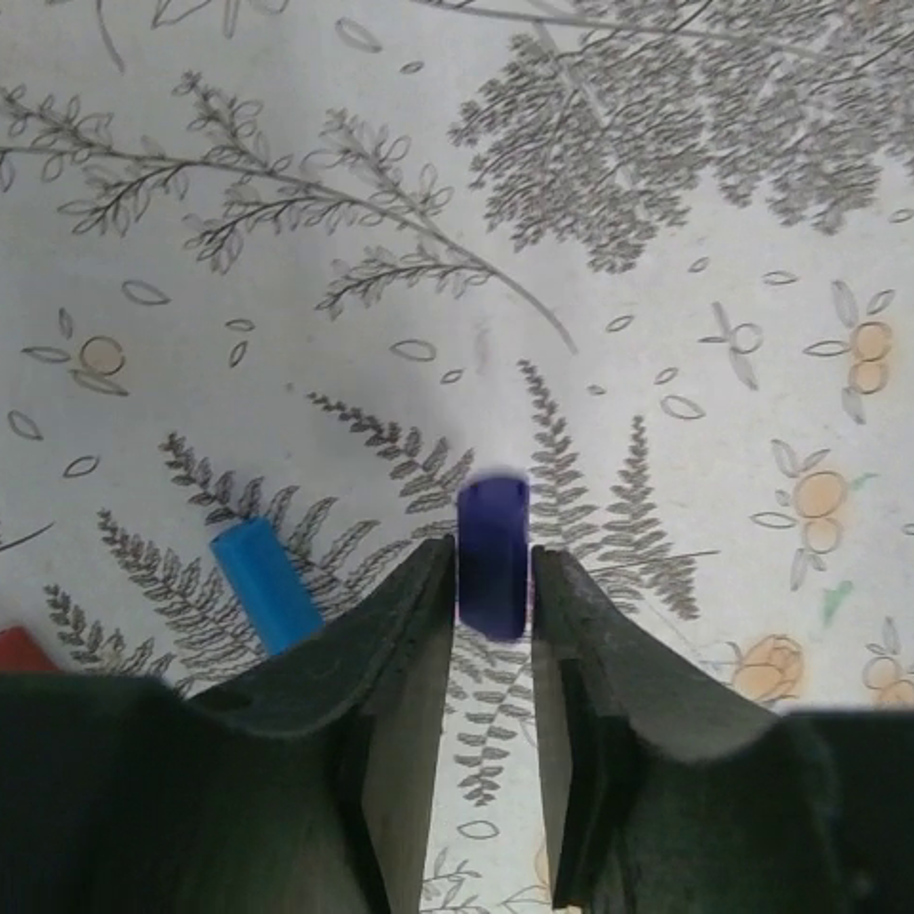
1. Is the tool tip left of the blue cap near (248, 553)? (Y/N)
N
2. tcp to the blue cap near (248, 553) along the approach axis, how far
Roughly 0.007 meters
